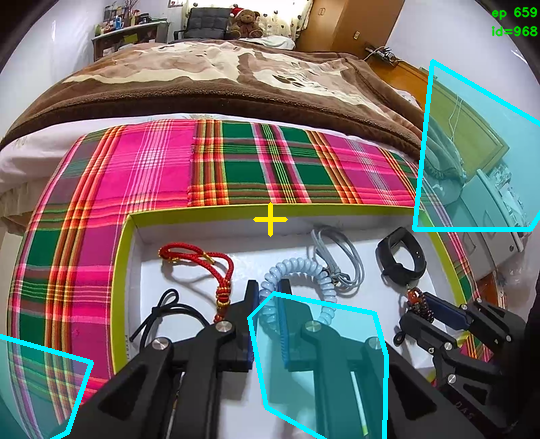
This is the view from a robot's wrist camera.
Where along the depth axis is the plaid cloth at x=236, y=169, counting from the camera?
~0.191 m
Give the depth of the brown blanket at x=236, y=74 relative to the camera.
~0.521 m
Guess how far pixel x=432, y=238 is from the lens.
~0.176 m
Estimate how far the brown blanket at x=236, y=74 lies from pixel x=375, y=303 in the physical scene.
~0.702 m
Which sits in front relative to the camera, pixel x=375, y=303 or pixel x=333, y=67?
pixel x=375, y=303
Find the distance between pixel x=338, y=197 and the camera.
~0.204 m
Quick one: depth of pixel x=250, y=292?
~0.106 m
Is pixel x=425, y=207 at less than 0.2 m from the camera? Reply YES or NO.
NO
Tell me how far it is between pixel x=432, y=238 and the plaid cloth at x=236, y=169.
~0.223 m
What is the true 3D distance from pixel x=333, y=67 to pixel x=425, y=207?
~1.430 m
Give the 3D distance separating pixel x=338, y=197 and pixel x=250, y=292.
~0.144 m
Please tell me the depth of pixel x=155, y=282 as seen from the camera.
~0.118 m
